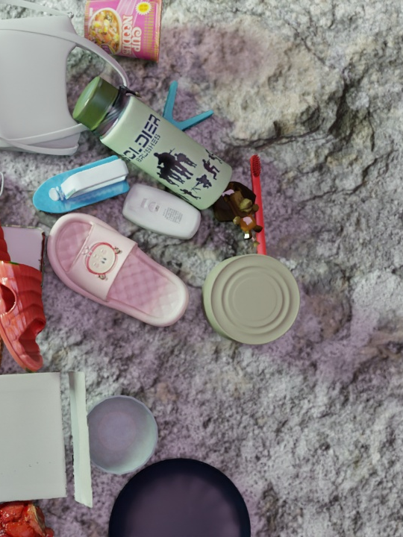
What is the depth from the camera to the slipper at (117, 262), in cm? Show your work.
Edges: (49, 231), (182, 316)
True size parallel to the image plane ≈ 22.2 cm
Size in the image = √((182 − 49)² + (316 − 231)²) = 158 px
Focal length ≈ 680 px
Depth = focal length × true size ÷ size in the image = 680 × 22.2 ÷ 158 = 95.5 cm
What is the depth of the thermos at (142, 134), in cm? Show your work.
Edges: (82, 91), (220, 196)
True size parallel to the image plane ≈ 23.9 cm
Size in the image = √((220 − 82)² + (196 − 91)²) = 173 px
Depth = focal length × true size ÷ size in the image = 680 × 23.9 ÷ 173 = 93.9 cm
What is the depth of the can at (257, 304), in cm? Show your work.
Edges: (203, 299), (300, 299)
True size parallel to the image plane ≈ 13.7 cm
Size in the image = 300 − 203 = 97 px
Depth = focal length × true size ÷ size in the image = 680 × 13.7 ÷ 97 = 96.0 cm
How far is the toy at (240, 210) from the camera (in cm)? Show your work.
Edges: (217, 199), (261, 231)
True size parallel to the image plane ≈ 7.9 cm
Size in the image = √((261 − 217)² + (231 − 199)²) = 54 px
Depth = focal length × true size ÷ size in the image = 680 × 7.9 ÷ 54 = 99.5 cm
